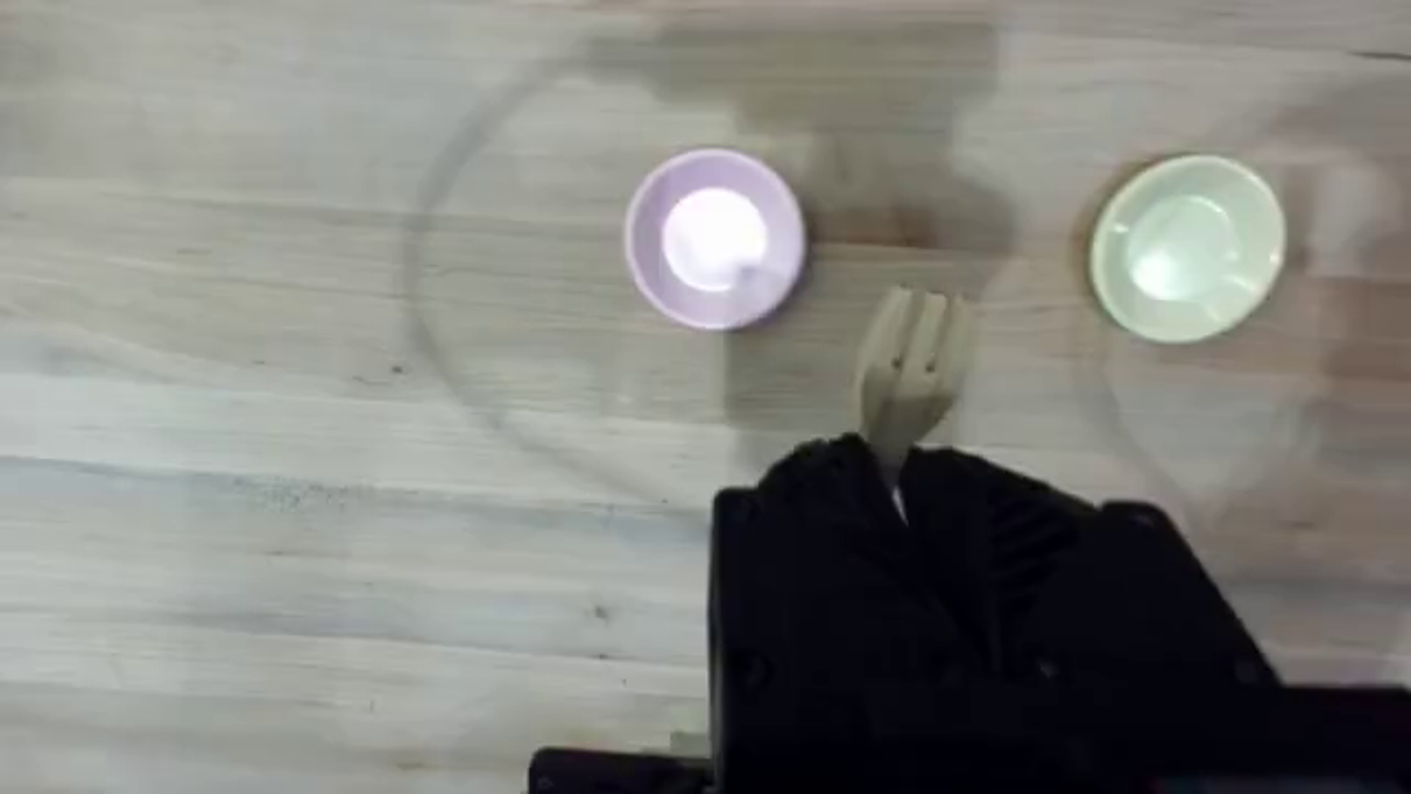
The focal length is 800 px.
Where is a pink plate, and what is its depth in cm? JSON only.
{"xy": [713, 212], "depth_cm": 35.5}
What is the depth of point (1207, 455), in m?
0.383
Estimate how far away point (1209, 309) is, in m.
0.355
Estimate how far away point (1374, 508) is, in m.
0.387
